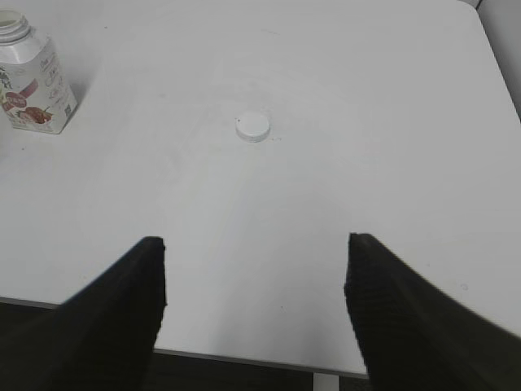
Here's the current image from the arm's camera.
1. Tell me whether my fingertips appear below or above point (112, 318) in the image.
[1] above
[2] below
[1] above
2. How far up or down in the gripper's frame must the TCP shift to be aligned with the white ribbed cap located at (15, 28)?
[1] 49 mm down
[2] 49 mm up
[2] 49 mm up
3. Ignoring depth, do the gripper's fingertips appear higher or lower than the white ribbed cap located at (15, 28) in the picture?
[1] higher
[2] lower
[2] lower
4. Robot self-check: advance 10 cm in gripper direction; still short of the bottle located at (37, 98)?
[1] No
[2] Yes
[2] Yes
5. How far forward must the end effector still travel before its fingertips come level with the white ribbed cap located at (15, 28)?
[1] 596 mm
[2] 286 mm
[2] 286 mm
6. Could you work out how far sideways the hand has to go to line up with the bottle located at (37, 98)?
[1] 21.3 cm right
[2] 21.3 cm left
[2] 21.3 cm left
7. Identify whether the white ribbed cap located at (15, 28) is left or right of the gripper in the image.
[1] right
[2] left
[2] left
